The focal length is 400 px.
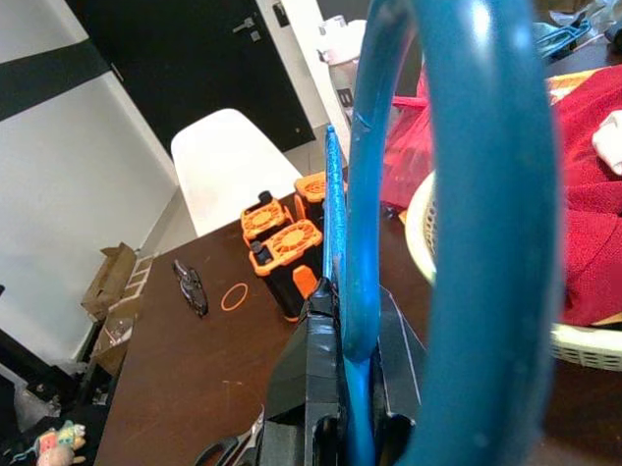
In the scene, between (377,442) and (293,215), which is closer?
(377,442)

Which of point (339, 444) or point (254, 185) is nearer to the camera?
point (339, 444)

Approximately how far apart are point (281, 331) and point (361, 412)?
15.61 inches

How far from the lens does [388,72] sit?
0.202 feet

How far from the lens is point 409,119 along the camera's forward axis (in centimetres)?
49.5

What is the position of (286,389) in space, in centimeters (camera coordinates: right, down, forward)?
(-0.4, 2.7, 6.8)

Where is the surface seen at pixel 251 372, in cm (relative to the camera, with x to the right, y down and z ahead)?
(-6.3, 14.6, 41.9)

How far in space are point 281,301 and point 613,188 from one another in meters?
0.31

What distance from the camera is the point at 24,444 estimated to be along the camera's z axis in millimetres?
1147

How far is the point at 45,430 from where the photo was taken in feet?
3.85

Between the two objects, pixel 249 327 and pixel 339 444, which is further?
pixel 249 327

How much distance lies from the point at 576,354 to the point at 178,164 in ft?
3.68

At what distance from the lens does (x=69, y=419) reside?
3.866 ft

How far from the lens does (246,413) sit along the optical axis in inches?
14.84

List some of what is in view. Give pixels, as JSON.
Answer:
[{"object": "blue hanger", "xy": [470, 233]}]

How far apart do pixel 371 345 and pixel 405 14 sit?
0.05 m

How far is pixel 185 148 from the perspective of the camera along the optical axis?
3.821 feet

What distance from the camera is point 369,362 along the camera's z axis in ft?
0.23
